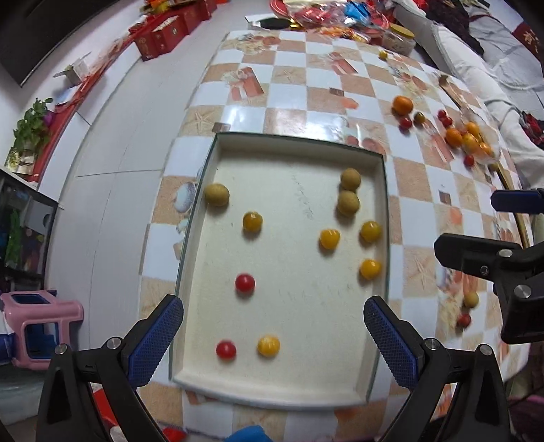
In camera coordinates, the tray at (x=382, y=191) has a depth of 0.234 m.
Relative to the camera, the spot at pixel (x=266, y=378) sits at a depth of 0.192 m.
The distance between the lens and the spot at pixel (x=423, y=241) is 0.238 m.
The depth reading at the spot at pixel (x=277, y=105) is 0.307 m.
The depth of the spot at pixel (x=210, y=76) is 0.330 m.
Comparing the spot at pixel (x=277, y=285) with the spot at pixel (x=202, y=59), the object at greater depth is the spot at pixel (x=202, y=59).
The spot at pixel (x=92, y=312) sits 0.723 m from the camera.
